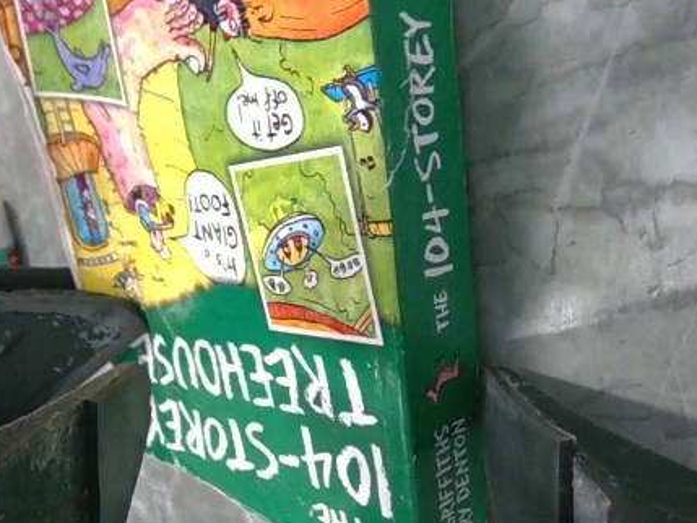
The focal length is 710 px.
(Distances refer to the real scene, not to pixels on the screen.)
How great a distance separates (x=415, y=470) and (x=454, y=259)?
0.140 feet

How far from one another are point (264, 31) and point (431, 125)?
0.118 feet

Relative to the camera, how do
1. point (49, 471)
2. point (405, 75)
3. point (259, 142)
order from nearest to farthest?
point (49, 471) → point (405, 75) → point (259, 142)

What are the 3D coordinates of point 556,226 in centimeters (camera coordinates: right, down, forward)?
(3.8, -0.6, 13.1)

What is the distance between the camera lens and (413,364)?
0.13 m

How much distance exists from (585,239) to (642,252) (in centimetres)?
1.0

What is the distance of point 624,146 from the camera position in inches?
4.63

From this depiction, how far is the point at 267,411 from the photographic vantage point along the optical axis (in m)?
0.17

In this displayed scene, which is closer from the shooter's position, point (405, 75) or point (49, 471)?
point (49, 471)

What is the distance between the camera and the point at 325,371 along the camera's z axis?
149mm

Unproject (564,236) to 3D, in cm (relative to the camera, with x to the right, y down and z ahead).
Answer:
(4.0, -0.5, 13.0)

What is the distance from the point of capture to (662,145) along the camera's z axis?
113mm

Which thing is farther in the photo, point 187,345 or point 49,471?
point 187,345

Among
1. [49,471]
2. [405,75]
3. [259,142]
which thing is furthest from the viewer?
[259,142]

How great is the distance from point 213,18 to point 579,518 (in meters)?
0.11

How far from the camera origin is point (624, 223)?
12.1cm

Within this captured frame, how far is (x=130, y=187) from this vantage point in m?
0.19

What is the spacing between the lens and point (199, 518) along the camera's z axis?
285mm

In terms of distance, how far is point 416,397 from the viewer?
0.446 ft

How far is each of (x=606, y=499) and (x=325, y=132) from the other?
0.257ft

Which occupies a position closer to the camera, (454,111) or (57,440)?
(57,440)

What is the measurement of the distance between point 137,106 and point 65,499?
0.329ft

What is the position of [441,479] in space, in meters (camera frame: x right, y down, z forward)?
(0.019, 0.045, 0.143)
